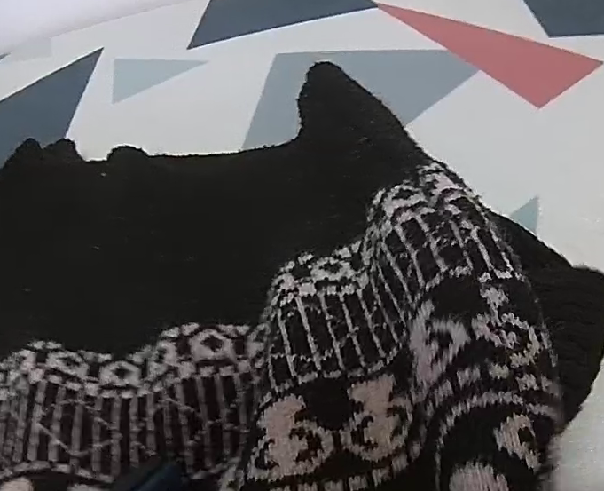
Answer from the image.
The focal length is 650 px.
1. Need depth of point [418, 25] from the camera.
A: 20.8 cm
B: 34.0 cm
B
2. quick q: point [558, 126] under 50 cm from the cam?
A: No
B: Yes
B
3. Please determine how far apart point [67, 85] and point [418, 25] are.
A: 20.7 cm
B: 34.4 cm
A
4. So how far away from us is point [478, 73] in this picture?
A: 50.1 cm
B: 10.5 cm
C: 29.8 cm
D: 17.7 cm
C
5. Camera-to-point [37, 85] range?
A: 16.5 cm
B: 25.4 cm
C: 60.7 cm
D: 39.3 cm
D
